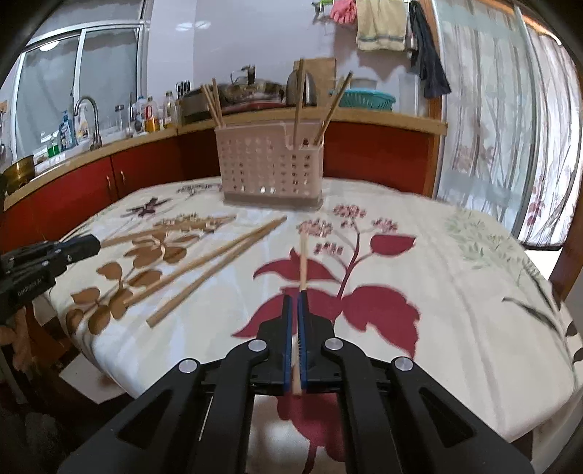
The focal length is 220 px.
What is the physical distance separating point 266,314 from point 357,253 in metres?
0.13

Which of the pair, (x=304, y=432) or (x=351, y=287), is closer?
(x=304, y=432)

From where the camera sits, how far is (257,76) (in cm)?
112.1

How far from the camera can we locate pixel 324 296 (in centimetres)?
19.9

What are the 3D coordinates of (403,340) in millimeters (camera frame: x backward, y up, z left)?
(-151, -75, -87)

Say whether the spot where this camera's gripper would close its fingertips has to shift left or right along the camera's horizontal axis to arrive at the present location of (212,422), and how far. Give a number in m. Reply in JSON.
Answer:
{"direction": "left", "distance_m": 0.023}

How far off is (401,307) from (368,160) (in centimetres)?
54.1

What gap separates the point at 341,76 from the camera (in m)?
0.93

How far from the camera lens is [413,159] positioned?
537mm

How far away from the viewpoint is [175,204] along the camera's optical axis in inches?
16.90

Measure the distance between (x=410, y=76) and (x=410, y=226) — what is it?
0.77 metres

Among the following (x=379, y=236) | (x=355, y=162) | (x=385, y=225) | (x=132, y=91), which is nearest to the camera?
(x=379, y=236)

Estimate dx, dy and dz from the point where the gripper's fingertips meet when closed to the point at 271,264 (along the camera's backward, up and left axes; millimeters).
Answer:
(-114, 16, 25)

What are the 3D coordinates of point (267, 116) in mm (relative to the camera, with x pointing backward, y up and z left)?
(-667, 439, 88)

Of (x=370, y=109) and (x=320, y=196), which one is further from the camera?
(x=370, y=109)

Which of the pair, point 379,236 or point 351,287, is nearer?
point 351,287

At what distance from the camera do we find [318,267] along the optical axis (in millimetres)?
237

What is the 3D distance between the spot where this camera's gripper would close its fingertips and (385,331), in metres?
0.09

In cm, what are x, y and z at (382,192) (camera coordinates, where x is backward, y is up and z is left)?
(-46.5, 12.0, -19.8)

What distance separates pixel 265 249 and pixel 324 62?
1200mm

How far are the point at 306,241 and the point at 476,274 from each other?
0.23 m

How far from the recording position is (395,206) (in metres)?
0.39

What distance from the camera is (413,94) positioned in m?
0.65

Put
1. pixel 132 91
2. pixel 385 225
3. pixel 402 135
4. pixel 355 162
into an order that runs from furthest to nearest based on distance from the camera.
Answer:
pixel 132 91 > pixel 355 162 > pixel 402 135 > pixel 385 225

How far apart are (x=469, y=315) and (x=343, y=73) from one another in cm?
124.6

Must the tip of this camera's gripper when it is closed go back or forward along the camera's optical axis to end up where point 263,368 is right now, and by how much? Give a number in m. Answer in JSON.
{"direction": "back", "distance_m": 0.059}

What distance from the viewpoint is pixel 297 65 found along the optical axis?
0.98 meters
